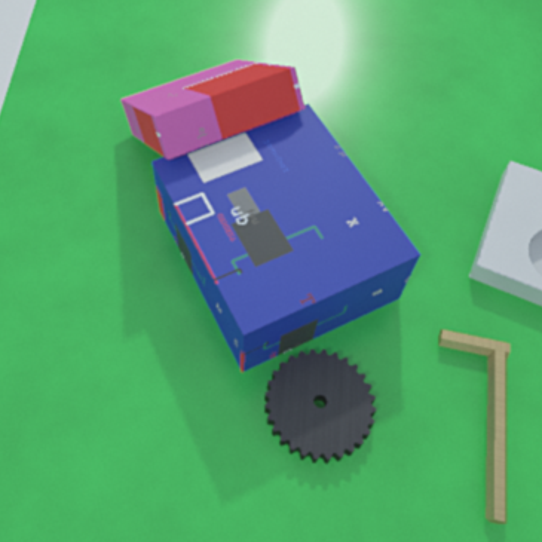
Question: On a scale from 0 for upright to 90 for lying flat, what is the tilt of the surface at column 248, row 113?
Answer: 38 degrees

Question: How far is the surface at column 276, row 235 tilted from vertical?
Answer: 90 degrees

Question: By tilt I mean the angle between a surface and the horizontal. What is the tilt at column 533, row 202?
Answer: 0 degrees

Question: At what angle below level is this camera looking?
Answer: 61 degrees

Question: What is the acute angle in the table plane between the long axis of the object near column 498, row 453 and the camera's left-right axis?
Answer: 79 degrees

